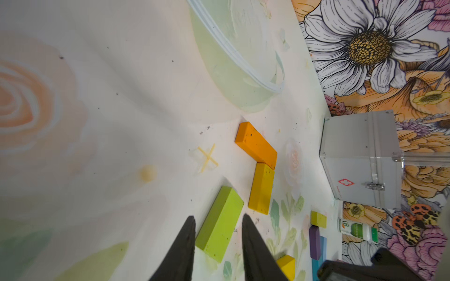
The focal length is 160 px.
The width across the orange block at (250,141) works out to three centimetres.
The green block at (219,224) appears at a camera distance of sixteen centimetres.
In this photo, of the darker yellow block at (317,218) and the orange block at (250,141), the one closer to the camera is the orange block.
